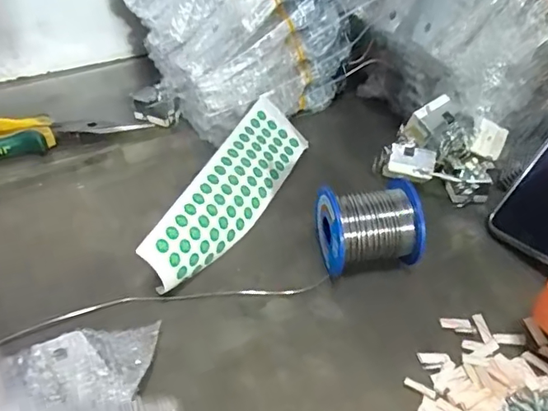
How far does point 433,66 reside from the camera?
0.446 meters

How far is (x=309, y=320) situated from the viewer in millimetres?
347

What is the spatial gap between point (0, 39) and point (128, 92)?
0.158 metres

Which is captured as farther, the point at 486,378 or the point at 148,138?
the point at 148,138

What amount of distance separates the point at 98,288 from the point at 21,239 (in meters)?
0.092

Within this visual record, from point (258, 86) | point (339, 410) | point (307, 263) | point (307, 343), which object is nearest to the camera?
point (339, 410)

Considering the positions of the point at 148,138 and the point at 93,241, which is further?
the point at 148,138

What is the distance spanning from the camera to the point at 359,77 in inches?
21.75

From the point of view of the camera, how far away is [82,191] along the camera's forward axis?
442 mm

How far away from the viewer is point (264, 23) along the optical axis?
1.481 ft

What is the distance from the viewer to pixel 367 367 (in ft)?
1.054

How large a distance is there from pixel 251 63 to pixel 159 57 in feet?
0.383

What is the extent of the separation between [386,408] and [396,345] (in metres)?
0.043

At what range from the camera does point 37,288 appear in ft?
1.207

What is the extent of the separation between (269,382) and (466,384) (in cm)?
11.9

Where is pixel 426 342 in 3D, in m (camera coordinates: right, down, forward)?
(0.099, 0.089, 0.332)

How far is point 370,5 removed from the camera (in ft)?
1.558

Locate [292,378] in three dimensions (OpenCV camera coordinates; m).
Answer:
(0.012, 0.107, 0.315)

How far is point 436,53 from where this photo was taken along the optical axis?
393mm

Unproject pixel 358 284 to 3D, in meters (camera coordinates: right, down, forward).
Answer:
(0.061, 0.057, 0.367)

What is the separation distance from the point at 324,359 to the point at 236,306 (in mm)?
70

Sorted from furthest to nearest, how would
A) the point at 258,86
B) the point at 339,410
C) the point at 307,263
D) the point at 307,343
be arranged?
the point at 258,86, the point at 307,263, the point at 307,343, the point at 339,410

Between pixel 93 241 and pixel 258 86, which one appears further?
pixel 258 86
